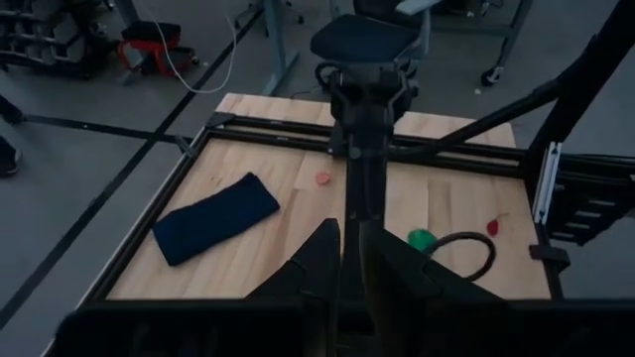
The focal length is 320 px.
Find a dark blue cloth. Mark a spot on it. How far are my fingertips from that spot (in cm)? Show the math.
Where the fingertips would meet: at (349, 238), depth ≈ 11.0 cm
Dark blue cloth: at (199, 224), depth ≈ 61.5 cm
Ahead = object depth - fingertip depth = 61.5 - 11.0 = 50.5 cm
Right of the fingertips ≈ -24.0 cm
Down from the fingertips ≈ 6.3 cm
Distance = √(ahead² + right² + down²) = √(50.5² + (-24.0)² + 6.3²) = 56.3 cm
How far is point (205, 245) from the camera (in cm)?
59.1
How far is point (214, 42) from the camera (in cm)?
303.3
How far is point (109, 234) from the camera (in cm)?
166.8
